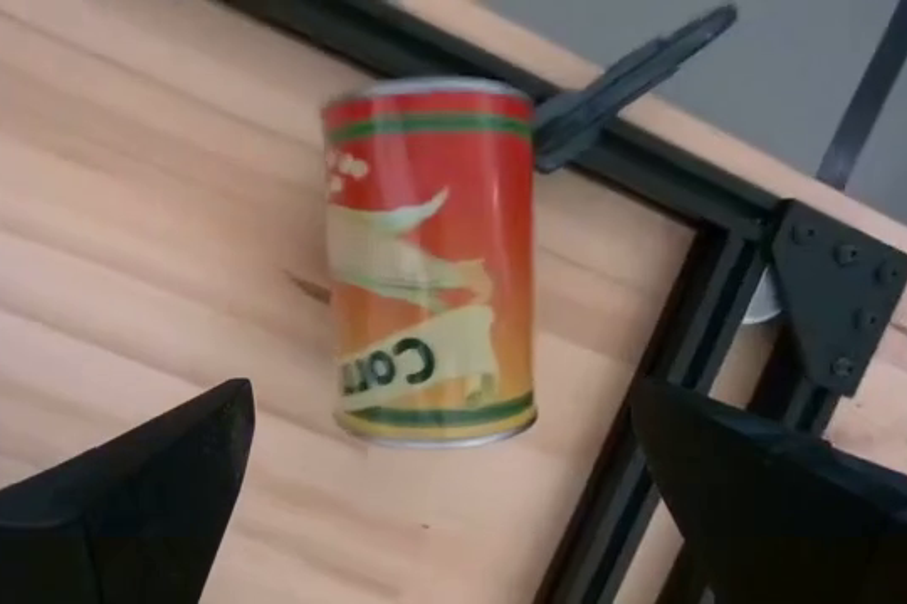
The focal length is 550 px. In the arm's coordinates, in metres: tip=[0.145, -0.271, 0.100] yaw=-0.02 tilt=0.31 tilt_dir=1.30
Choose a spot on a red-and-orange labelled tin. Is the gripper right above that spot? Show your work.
Red-and-orange labelled tin: at (430, 265)
Spot straight below the gripper: (429, 369)
Offset right in the picture ≈ 0.000 m
Offset up in the picture ≈ 0.028 m
Picture right, in the arm's axes = (cos(yaw), sin(yaw)) = (cos(-0.02), sin(-0.02)) = (1.000, -0.020)
Picture up, in the arm's axes = (-sin(yaw), cos(yaw)) = (0.020, 1.000)
Move = offset right × picture right + offset up × picture up = 0.000 × (1.000, -0.020) + 0.028 × (0.020, 1.000) = (0.001, 0.028) m
Target = tip + move = (0.145, -0.271) + (0.001, 0.028) = (0.146, -0.243) m
Distance to move = √(0.001² + 0.028²) = 0.028 m
Lined up (within 0.02 m)? 0.028 ≥ 0.02, so no
